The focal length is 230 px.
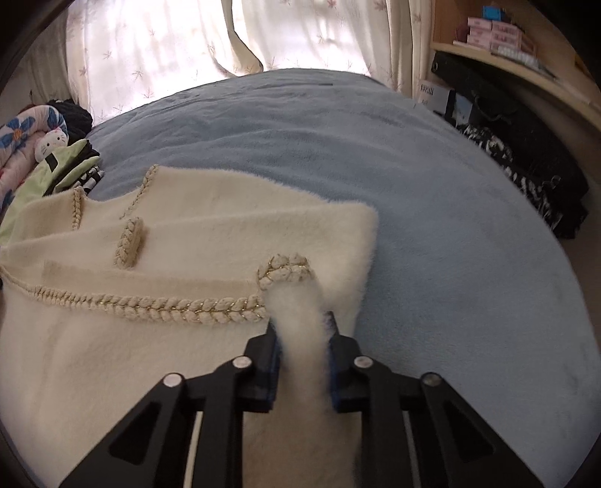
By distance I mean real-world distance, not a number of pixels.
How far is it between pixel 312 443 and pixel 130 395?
11.7 centimetres

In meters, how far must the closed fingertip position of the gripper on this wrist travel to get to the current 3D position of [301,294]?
0.021

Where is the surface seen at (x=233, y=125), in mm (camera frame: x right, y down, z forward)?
(-126, -246, 361)

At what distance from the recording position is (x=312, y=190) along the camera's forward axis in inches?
8.83

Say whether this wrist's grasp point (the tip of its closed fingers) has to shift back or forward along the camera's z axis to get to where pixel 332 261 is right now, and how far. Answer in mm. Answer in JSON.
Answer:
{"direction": "forward", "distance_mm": 24}

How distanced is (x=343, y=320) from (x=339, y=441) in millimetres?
70

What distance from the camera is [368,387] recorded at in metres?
0.065

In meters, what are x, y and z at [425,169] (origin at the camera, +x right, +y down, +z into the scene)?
(0.161, -0.117, 0.252)

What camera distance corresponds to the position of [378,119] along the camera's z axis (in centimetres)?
35.3

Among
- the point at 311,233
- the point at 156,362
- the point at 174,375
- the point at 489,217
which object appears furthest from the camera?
the point at 489,217

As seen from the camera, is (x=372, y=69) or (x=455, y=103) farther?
(x=372, y=69)

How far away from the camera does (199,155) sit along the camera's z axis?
0.965 ft

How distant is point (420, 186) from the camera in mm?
229

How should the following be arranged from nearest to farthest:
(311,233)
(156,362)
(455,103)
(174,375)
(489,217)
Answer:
(174,375), (156,362), (311,233), (489,217), (455,103)

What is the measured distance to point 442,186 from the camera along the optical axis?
0.749 ft

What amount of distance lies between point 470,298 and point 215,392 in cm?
18.0

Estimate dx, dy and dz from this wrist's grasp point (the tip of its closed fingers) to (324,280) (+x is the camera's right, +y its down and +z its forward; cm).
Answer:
(1.3, -2.3, 1.4)

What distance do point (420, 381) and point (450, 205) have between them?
0.213 m

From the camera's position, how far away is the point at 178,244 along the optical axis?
0.580ft

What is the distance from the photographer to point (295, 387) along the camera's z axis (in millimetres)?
95

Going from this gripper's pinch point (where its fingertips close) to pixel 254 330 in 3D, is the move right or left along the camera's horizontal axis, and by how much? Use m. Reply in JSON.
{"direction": "left", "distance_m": 0.029}

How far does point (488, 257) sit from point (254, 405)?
22.4cm

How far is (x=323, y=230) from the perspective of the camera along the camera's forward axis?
0.569 ft

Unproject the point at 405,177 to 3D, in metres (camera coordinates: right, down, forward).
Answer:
(0.122, -0.095, 0.239)

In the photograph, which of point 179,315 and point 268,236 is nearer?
point 179,315

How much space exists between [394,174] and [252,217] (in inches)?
6.77

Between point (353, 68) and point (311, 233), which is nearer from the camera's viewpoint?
point (311, 233)
